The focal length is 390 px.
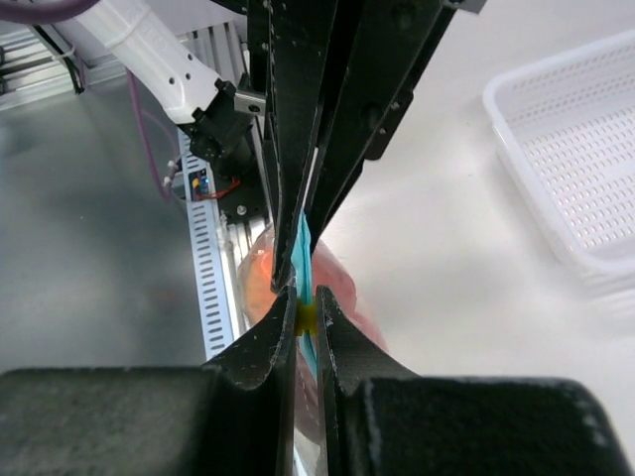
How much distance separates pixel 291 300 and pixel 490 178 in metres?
0.491

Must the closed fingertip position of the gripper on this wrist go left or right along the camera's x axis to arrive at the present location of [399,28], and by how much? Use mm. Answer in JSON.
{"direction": "right", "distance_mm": 29}

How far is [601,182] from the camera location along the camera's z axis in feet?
1.666

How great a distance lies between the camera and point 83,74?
0.696 m

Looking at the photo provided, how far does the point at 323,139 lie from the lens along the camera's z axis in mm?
143

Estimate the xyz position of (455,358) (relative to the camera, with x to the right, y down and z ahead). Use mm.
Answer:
(165, 139, 460)

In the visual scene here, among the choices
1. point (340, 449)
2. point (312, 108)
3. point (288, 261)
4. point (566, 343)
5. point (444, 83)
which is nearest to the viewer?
point (340, 449)

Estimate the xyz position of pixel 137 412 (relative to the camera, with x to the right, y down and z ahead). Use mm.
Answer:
(-15, 14, 31)

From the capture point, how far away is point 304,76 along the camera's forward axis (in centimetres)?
12.9

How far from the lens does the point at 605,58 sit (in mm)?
479

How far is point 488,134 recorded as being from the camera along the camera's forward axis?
0.559m

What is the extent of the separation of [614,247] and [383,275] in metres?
0.287

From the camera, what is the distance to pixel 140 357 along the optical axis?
50.9 cm

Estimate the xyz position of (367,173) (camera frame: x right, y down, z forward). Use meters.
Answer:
(0.072, -0.099, 0.562)

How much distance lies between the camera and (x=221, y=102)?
458mm

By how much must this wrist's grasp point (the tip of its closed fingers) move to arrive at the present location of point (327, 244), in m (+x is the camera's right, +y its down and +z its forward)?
(0.018, -0.016, 0.382)

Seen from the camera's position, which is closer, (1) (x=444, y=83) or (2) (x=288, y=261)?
(2) (x=288, y=261)

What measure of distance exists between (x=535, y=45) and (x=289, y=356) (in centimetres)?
70.9

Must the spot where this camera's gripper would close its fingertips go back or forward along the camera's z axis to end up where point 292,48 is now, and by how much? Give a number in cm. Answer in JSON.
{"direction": "back", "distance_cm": 2.5}

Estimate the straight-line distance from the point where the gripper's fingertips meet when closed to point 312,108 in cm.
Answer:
6.8

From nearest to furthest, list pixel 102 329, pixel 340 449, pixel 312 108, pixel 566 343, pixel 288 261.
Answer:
pixel 340 449, pixel 312 108, pixel 288 261, pixel 566 343, pixel 102 329

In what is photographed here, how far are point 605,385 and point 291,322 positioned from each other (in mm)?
481

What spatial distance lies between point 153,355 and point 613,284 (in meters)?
0.584

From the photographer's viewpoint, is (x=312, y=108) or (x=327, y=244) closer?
(x=312, y=108)

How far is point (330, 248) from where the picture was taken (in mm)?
528

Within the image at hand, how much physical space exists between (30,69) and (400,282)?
0.772 meters

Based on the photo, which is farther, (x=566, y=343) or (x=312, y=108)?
(x=566, y=343)
